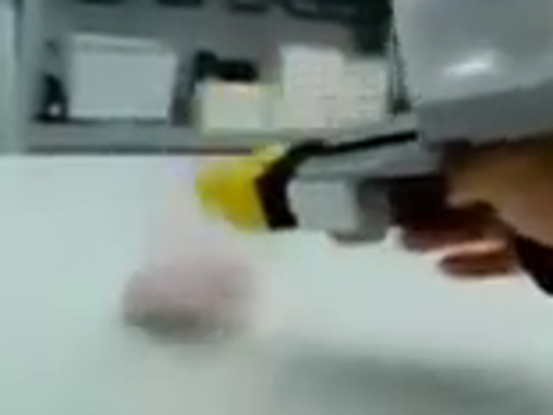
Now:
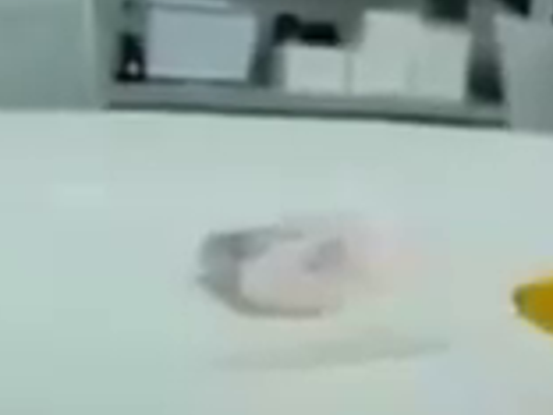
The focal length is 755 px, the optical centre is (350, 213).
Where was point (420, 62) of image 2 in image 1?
[338, 97]
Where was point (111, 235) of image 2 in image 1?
[46, 276]
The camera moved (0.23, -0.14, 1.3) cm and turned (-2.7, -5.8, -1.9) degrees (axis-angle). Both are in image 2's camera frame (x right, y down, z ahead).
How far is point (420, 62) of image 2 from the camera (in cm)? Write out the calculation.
In image 1: (338, 97)
Lens distortion: small
With the camera's turn undone = (338, 97) rotated by (2.7, 5.8, 1.9) degrees = (419, 61)
Disparity in x = 419 − 420 = -1 px, too small to triangulate
Estimated depth ≈ 266.8 cm
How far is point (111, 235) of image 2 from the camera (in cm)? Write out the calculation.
In image 1: (46, 276)
Lens distortion: too large to triangulate
Estimated depth ≈ 43.3 cm
